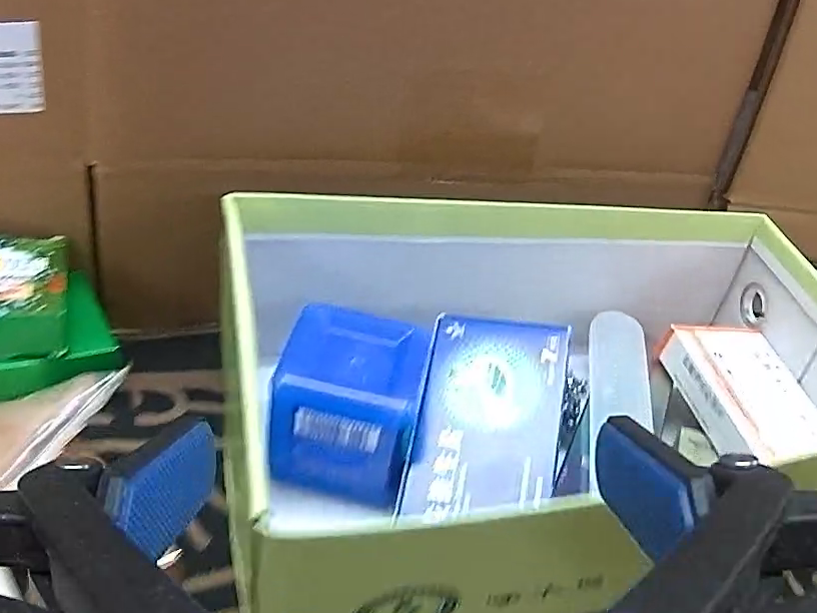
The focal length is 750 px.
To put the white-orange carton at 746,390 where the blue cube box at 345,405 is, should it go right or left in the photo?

left

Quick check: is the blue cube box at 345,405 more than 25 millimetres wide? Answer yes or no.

yes

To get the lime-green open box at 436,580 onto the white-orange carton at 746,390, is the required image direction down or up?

up

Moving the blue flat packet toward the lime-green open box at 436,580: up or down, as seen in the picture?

down

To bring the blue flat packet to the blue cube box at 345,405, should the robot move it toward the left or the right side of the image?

left

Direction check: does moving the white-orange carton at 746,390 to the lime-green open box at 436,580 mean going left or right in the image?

left

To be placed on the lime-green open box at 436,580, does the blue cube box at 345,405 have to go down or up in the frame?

down

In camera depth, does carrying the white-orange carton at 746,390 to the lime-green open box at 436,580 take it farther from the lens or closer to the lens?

closer

